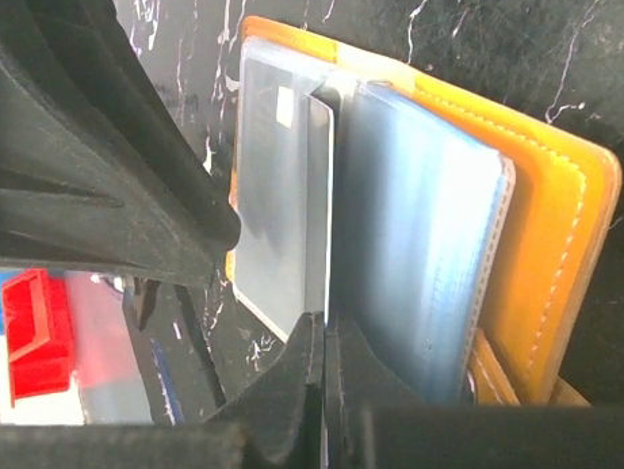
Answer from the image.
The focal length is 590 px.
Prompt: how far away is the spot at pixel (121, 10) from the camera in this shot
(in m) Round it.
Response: Around 0.39 m.

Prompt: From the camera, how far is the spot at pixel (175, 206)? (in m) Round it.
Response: It's about 0.17 m away.

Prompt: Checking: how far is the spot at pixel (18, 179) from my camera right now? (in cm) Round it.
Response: About 16 cm.

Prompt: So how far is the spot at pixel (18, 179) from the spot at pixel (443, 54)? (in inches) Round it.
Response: It's about 5 in.

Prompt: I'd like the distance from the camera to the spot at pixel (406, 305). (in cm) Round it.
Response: Looks like 12 cm.

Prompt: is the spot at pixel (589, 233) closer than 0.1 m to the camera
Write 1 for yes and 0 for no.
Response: 1

